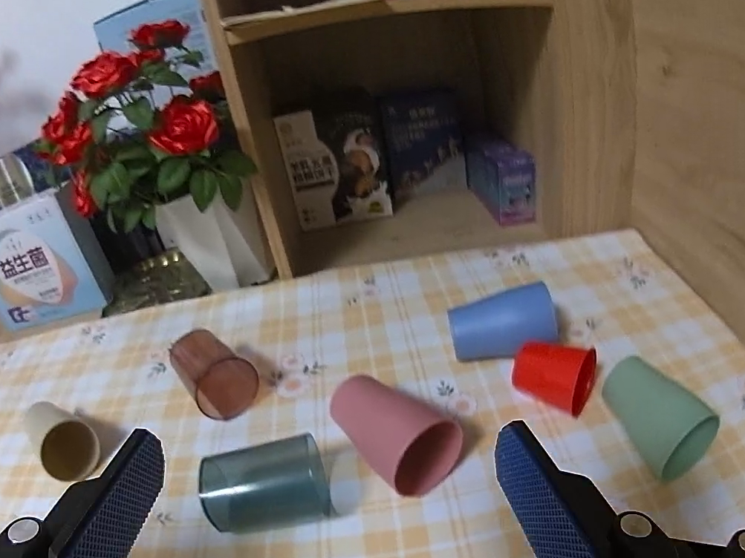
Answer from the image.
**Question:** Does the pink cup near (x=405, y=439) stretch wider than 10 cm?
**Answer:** nope

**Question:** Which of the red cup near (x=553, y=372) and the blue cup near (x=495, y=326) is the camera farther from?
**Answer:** blue cup

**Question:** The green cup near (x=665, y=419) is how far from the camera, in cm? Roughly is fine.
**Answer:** 28

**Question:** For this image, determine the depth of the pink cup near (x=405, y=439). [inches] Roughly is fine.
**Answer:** 12

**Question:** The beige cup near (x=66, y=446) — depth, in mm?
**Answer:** 432

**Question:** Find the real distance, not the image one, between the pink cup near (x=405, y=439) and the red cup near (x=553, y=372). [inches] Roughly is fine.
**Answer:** 6

